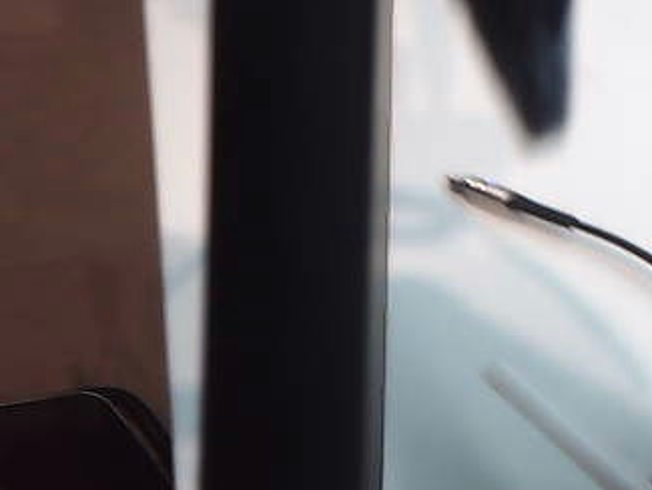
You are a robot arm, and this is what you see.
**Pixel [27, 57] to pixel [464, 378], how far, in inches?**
45.1 in.

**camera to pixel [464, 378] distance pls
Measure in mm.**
320 mm.

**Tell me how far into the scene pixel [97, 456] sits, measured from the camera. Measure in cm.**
100.4 cm.

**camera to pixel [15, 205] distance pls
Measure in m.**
1.235 m.

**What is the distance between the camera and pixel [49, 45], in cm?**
132.4 cm.

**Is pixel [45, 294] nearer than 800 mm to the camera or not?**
No.

